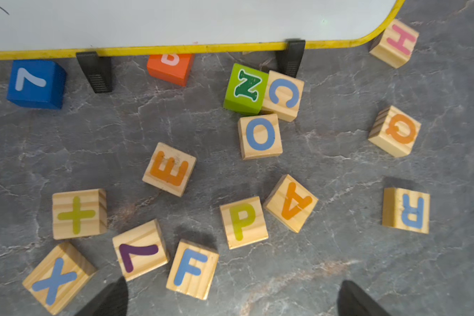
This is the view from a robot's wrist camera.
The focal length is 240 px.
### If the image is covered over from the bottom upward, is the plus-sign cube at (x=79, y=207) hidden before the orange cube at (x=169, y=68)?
yes

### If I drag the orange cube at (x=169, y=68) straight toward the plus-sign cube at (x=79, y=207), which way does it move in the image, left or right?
left

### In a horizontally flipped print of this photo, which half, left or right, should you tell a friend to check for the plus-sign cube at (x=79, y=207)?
right

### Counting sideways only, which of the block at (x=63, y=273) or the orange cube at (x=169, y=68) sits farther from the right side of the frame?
the block

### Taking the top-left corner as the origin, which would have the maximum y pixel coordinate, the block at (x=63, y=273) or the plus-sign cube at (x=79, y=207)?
the block

